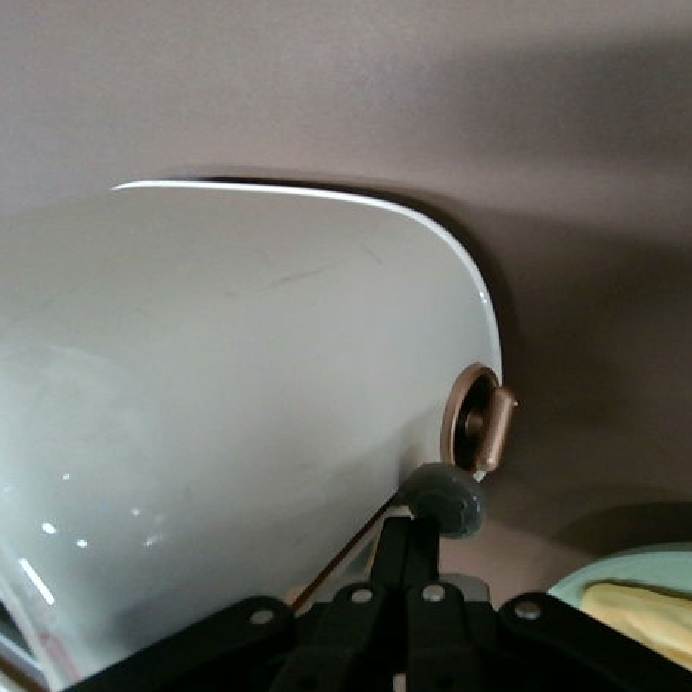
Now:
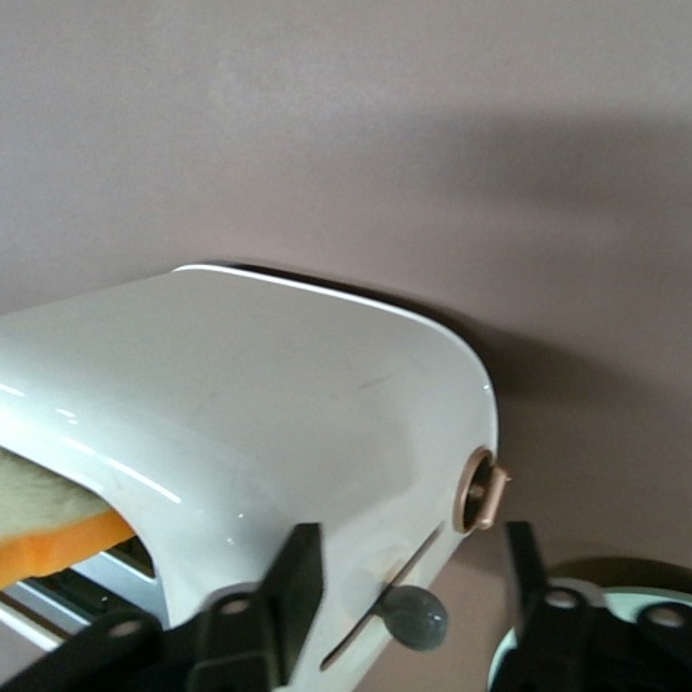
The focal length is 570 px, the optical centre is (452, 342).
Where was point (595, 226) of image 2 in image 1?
[606, 28]
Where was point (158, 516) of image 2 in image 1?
out of view
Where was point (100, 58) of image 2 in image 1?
out of view
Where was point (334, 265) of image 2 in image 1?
[293, 160]
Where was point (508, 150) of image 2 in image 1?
out of view
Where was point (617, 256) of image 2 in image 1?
[642, 70]
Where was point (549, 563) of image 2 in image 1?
[591, 513]
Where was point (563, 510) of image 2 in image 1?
[601, 444]
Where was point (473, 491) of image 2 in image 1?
[469, 421]
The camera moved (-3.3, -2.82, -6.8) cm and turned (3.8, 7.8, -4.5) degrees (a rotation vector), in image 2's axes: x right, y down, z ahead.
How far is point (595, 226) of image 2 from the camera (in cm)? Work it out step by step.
Same point in image 1: (606, 28)
Lens distortion: small
Without the rotation = (606, 28) rotated by (-3.8, -7.8, 4.5) degrees = (543, 93)
Disparity in y = 93 - 226 = -133 px
Pixels from centre = 93 - 342 = -249 px
Depth = (focal length * move down - pixels from centre * move ahead) / disparity = (570 * (-2.82) - (-249) * (-6.8)) / (-133) = (-1607.4 - 1693.2) / (-133) = -3300.6 / (-133) = 24.8 cm
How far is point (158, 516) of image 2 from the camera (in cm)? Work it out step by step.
Same point in image 1: out of view, so can't triangulate
Depth ~ 16.4 cm
